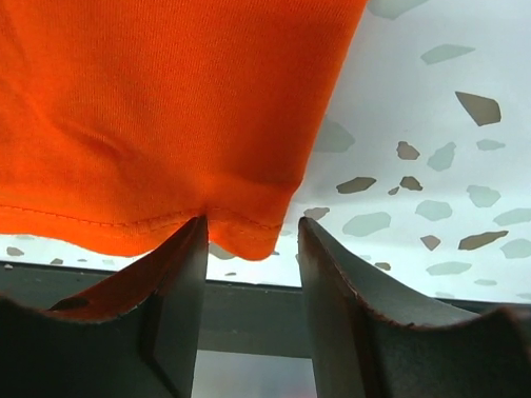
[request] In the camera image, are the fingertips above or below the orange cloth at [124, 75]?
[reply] below
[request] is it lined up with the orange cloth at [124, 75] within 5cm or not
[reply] no
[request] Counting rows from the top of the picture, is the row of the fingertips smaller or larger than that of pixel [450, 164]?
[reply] larger
